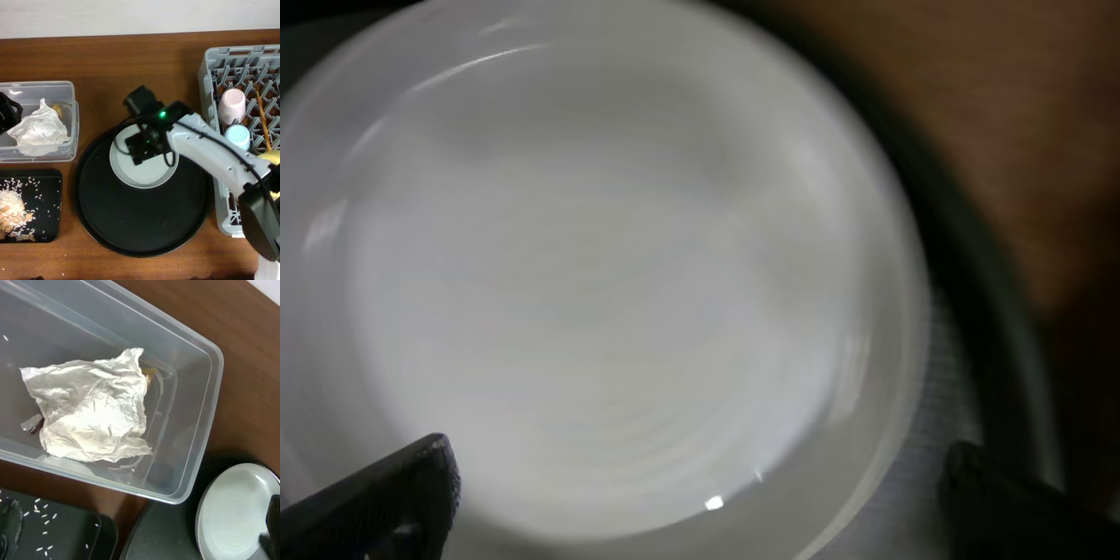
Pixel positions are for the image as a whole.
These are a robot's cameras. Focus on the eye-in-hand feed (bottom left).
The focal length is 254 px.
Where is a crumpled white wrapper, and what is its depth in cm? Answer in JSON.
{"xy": [92, 407], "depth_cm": 28.4}
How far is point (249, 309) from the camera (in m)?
0.469
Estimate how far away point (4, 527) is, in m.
0.084
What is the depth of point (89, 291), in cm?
26.5
